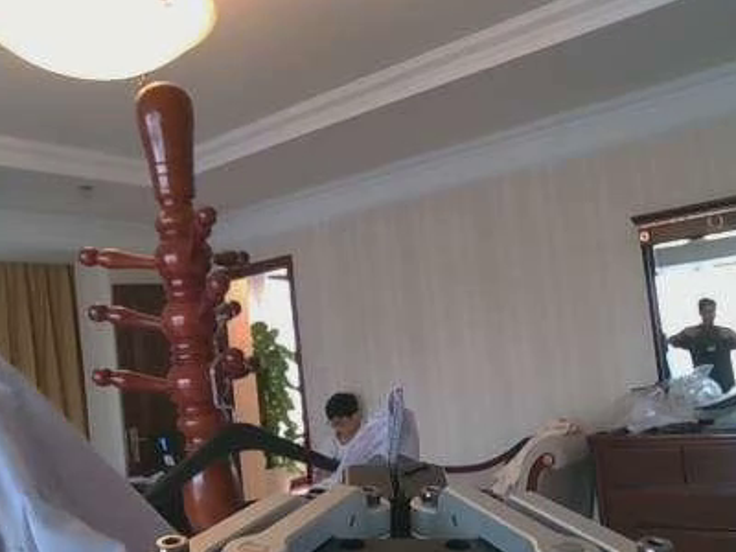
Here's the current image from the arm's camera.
Query: Check the photo: how much farther is the surface at [35, 273] than the red wooden coat stand @ [179, 326] in meters? Use a full sentence.
Result: Depth-wise, the surface at [35, 273] exceeds the red wooden coat stand @ [179, 326] by 4.37 m.
Query: How far away from the viewer does the surface at [337, 367] sit in meters? Use a full sentence.
Result: The scene depth at the surface at [337, 367] is 4.87 m.
Query: What is the depth value of the surface at [700, 43] in meters? Use a full sentence.
Result: The distance from the camera to the surface at [700, 43] is 3.10 m.
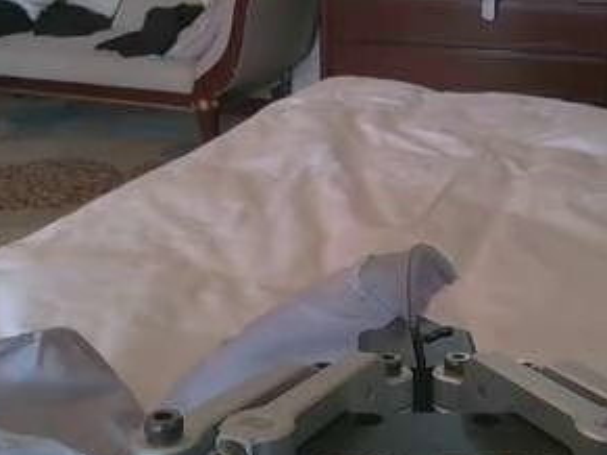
Query: How far away from the viewer does the surface at [176, 88] sit in meters? Use a full sentence.
Result: The scene depth at the surface at [176, 88] is 3.26 m.
Query: What is the depth value of the surface at [366, 24] in meters? Use a full sentence.
Result: The distance from the camera to the surface at [366, 24] is 3.13 m.
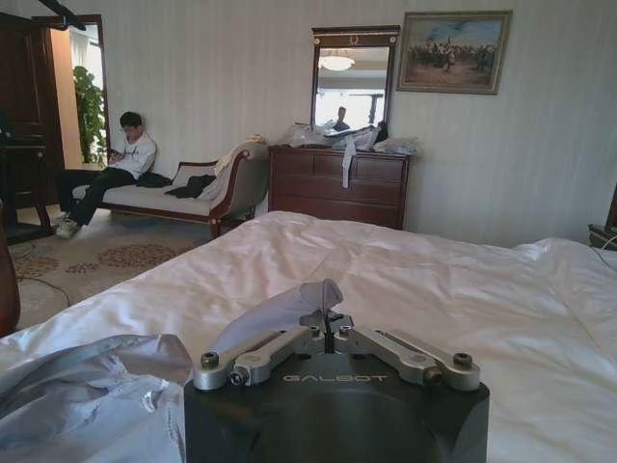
Query: How far away from the viewer does the sofa @ [174, 201] sit in meters? Use a full sentence.
Result: The scene depth at the sofa @ [174, 201] is 3.36 m.
Query: What is the depth value of the surface at [99, 205] in meters? Use a full sentence.
Result: The distance from the camera to the surface at [99, 205] is 3.56 m.
